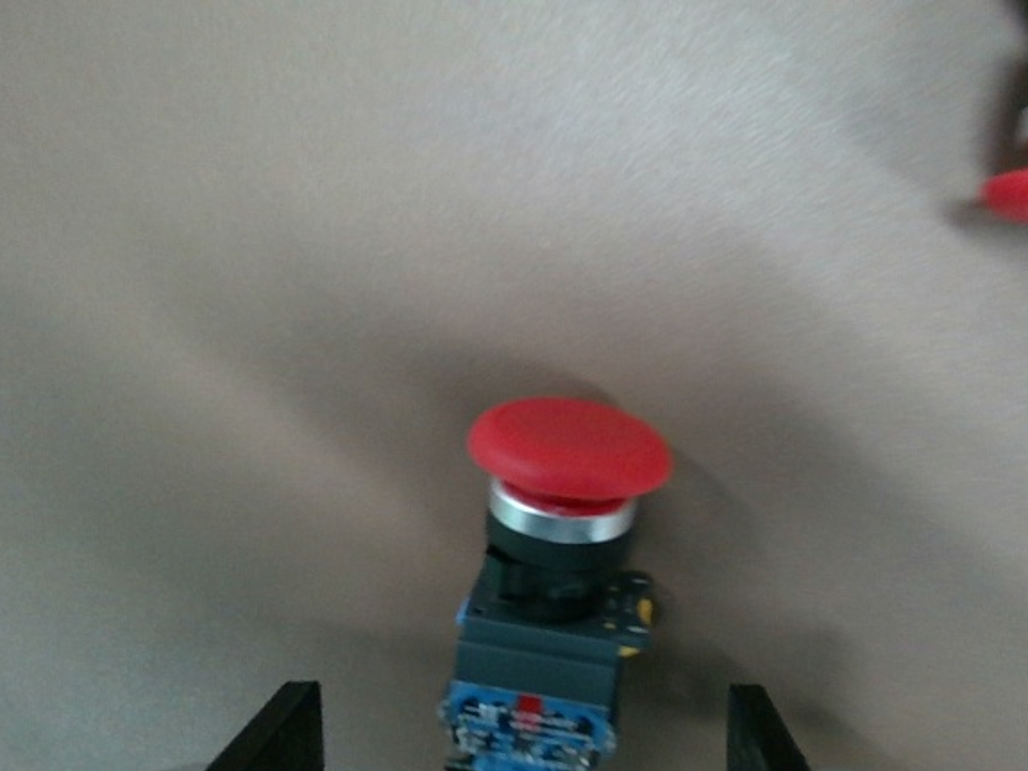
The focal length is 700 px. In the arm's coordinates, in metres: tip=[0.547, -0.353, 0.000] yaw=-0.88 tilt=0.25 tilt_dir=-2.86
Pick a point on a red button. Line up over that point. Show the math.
Red button: at (558, 451)
Where the gripper would land: (527, 699)
Gap right in the image ≈ 0.012 m
Gap up in the image ≈ 0.069 m
Image right, in the arm's axes = (cos(yaw), sin(yaw)) = (cos(-0.88), sin(-0.88)) = (0.637, -0.771)
Image up, in the arm's axes = (-sin(yaw), cos(yaw)) = (0.771, 0.637)
Move = gap right * image right + gap up * image up = 0.012 * (0.637, -0.771) + 0.069 * (0.771, 0.637) = (0.061, 0.035) m
New position = tip + move = (0.547, -0.353) + (0.061, 0.035) = (0.608, -0.318) m
Length of the move = sqrt(0.061^2 + 0.035^2) = 0.070 m
Lined up before the move (within 0.02 m)? 0.070 >= 0.02, so no
